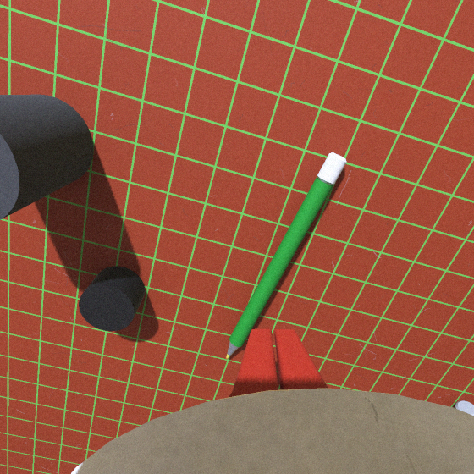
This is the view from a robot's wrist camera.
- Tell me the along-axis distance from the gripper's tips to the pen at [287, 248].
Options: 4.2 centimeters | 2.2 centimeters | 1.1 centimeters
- 4.2 centimeters
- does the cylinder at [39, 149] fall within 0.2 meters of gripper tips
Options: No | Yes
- Yes
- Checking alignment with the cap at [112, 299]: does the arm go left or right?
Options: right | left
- left
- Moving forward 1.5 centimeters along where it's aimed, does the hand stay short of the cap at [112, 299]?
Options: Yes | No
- Yes
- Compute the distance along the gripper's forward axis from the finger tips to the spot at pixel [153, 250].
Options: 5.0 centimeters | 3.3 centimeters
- 5.0 centimeters
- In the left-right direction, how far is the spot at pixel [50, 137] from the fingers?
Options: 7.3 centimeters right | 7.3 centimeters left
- 7.3 centimeters left
